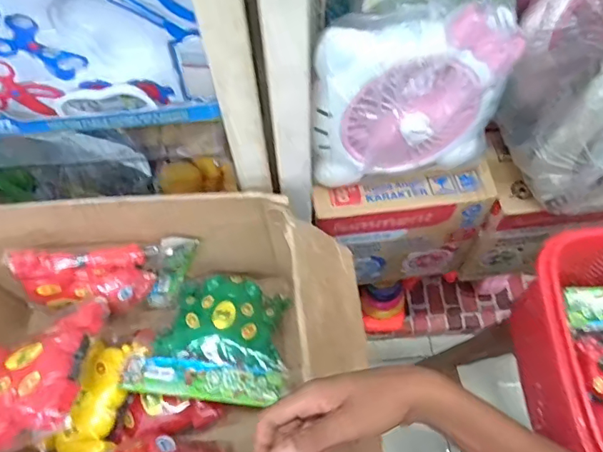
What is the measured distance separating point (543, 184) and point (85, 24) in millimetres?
573

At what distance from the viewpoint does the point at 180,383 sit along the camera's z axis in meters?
0.60

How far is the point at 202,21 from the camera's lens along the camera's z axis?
40.3 centimetres

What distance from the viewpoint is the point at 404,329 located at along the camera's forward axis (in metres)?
1.35

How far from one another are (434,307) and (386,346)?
0.607ft

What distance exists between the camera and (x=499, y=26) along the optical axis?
0.51 meters

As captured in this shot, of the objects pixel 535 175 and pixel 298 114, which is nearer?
pixel 298 114

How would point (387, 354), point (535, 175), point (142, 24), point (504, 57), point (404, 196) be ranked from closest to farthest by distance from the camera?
point (142, 24)
point (504, 57)
point (535, 175)
point (404, 196)
point (387, 354)

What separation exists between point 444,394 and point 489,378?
78.9 cm

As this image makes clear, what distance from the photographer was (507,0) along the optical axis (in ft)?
2.45

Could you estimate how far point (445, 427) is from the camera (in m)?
0.37

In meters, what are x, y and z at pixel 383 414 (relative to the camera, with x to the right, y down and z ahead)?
(0.061, 0.140, 0.363)

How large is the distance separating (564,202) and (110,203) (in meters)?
0.59

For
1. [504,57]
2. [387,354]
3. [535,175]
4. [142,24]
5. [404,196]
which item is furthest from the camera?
[387,354]

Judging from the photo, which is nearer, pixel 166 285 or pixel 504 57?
pixel 504 57

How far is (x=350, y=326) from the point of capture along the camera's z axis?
1.917 ft

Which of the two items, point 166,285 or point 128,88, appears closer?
point 128,88

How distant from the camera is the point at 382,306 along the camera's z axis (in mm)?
1228

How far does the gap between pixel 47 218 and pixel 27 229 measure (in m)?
0.03

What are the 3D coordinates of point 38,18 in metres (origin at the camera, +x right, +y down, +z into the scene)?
(-0.244, -0.193, 0.478)

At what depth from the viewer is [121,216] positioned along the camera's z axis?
1.953 ft

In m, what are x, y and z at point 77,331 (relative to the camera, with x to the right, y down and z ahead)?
(-0.258, 0.123, 0.593)

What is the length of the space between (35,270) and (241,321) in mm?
249
